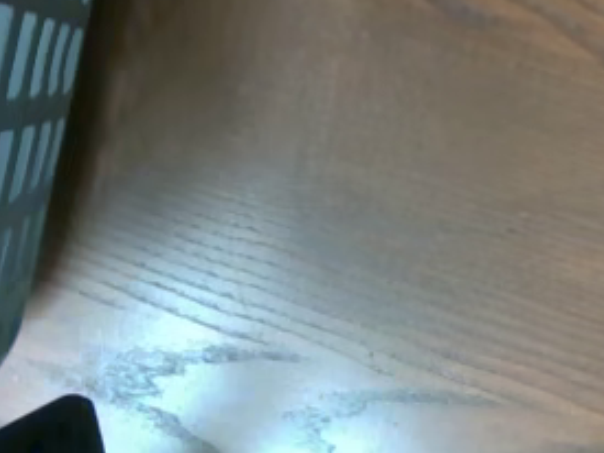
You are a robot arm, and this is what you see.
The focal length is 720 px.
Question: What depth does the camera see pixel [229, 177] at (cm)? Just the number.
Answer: 35.0

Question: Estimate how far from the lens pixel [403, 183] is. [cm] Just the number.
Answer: 34.9

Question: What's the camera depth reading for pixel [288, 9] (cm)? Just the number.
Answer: 33.6

